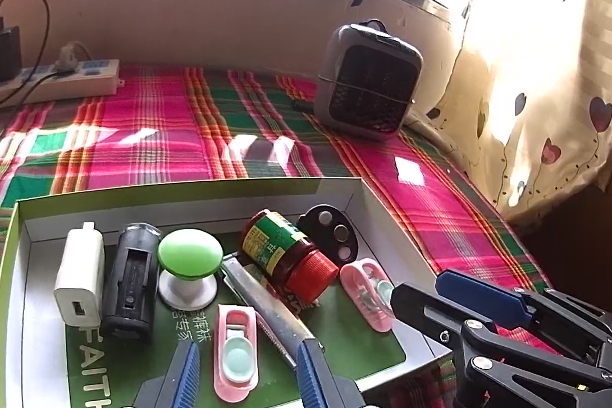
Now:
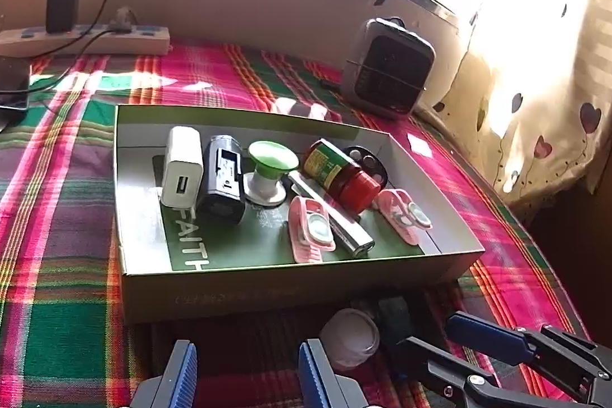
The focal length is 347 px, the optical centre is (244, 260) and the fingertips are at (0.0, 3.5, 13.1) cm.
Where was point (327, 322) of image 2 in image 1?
out of view
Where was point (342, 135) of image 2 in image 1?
[300, 190]
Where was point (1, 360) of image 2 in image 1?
out of view
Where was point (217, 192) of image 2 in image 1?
[113, 319]
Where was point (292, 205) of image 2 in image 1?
[217, 314]
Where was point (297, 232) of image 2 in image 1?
[213, 360]
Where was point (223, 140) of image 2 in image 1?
[137, 231]
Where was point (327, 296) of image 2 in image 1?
out of view
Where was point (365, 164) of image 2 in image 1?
[327, 227]
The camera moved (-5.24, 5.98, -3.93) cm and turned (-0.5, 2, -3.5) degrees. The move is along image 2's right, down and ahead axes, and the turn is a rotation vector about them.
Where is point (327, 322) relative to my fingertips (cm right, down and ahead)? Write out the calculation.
In image 1: out of view, so can't triangulate
Depth by eye ≈ 17.9 cm
Right of the camera ≈ 4.4 cm
Down from the camera ≈ 3.3 cm
Offset = (right, down, depth) − fingertips = (4.4, 3.3, 17.9) − (0.0, 3.5, 13.1) = (4.4, -0.2, 4.8) cm
Between the fingers? no
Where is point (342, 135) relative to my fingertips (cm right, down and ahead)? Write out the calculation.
In image 1: (300, 190)
Lens distortion: too large to triangulate
Depth by eye ≈ 28.0 cm
Right of the camera ≈ 8.5 cm
Down from the camera ≈ -10.9 cm
Offset = (right, down, depth) − fingertips = (8.5, -10.9, 28.0) − (0.0, 3.5, 13.1) = (8.5, -14.4, 14.9) cm
Between the fingers? no
